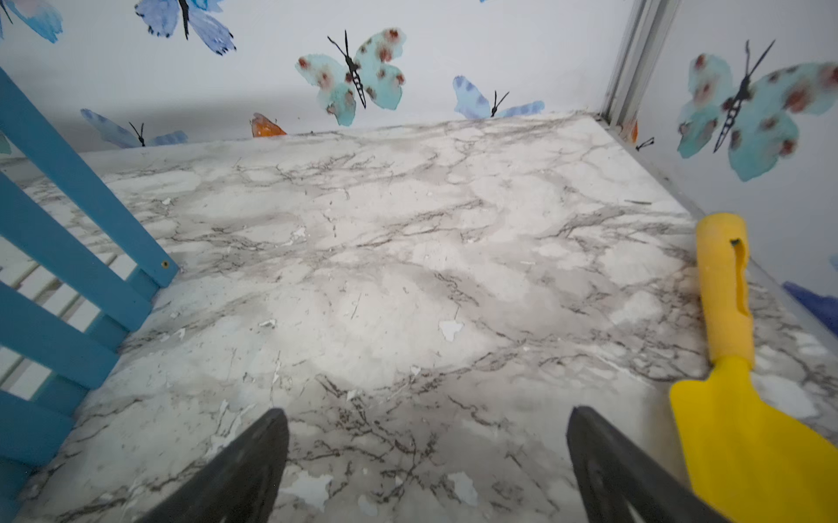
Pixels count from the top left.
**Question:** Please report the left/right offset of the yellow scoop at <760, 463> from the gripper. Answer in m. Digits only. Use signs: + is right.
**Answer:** 0.147

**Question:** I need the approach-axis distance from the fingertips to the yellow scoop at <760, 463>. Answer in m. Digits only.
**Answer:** 0.015

